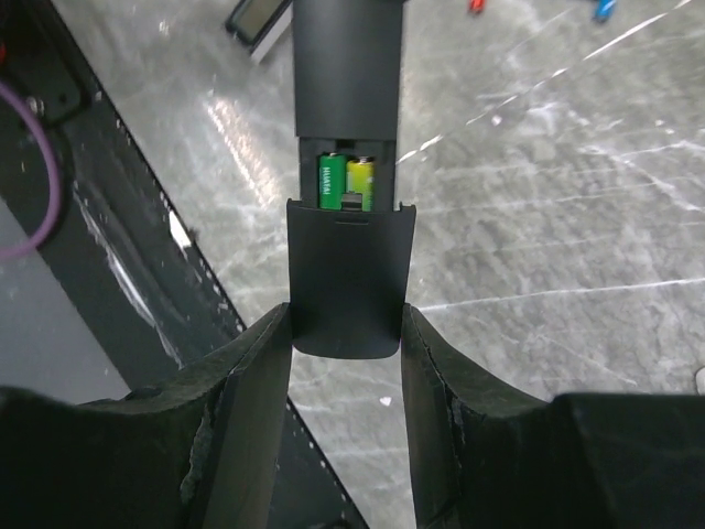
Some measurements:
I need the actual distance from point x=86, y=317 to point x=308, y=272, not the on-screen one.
32.0 centimeters

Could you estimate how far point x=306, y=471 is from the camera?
38.3 centimeters

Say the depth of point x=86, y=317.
36.4 centimeters

